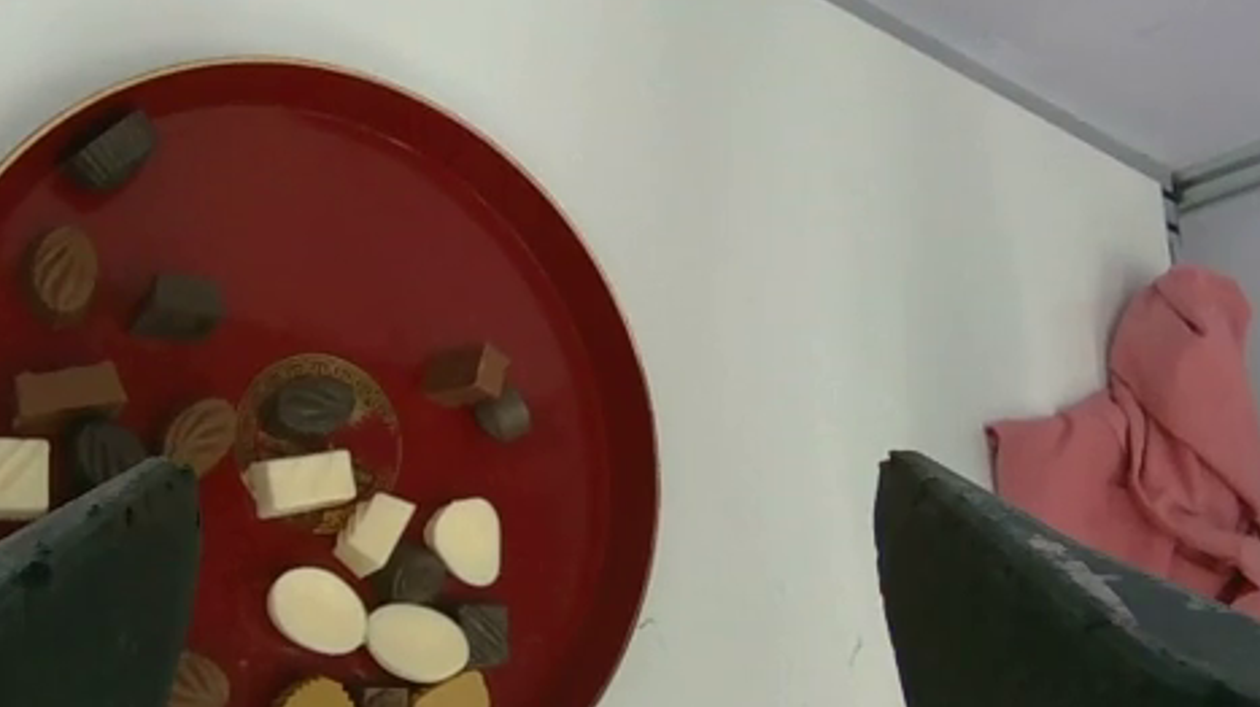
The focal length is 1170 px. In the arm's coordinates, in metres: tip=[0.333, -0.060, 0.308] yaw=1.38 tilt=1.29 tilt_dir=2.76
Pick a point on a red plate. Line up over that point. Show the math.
Red plate: pixel (279, 203)
Going straight down, the gripper lands at: (48, 644)
Gap right in the image ≈ 0.064 m
Gap up in the image ≈ 0.174 m
Image right, in the arm's axes = (cos(yaw), sin(yaw)) = (cos(1.38), sin(1.38)) = (0.190, 0.982)
Image up, in the arm's axes = (-sin(yaw), cos(yaw)) = (-0.982, 0.190)
Move = gap right * image right + gap up * image up = 0.064 * (0.190, 0.982) + 0.174 * (-0.982, 0.190) = (-0.159, 0.096) m
Target = tip + move = (0.333, -0.060) + (-0.159, 0.096) = (0.174, 0.036) m
Distance to move = sqrt((-0.159)^2 + 0.096^2) = 0.186 m
Lined up already (within 0.02 m)? 0.186 >= 0.02, so no
